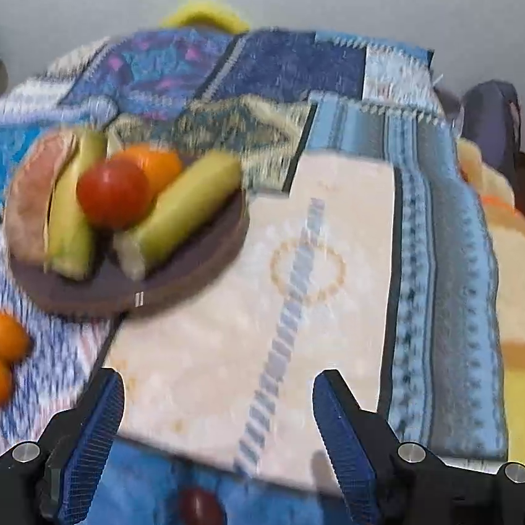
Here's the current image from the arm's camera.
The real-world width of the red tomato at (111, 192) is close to 4.6 cm.
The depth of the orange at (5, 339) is 21.9 cm.
